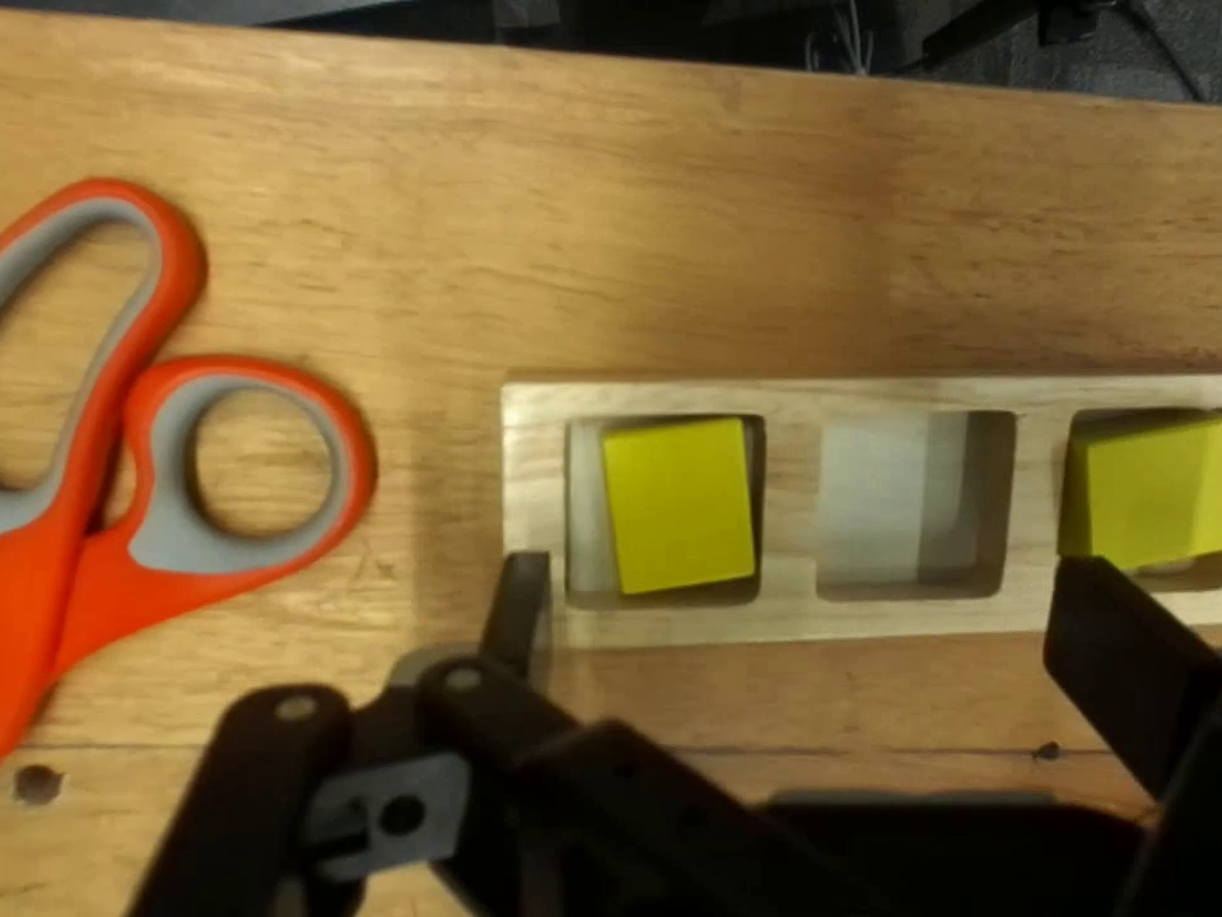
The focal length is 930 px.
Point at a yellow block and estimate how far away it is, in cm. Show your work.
Position in the image: (679, 462)
Edge pixels: (671, 425), (690, 585)
Size in the image = √((690 - 671)² + (585 - 425)²) = 161 px
True size ≈ 3.1 cm
Distance = focal length · true size / size in the image = 930 · 3.1 / 161 = 17.9 cm
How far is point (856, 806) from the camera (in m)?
0.096
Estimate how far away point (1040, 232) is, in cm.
18.7
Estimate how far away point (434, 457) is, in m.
0.185
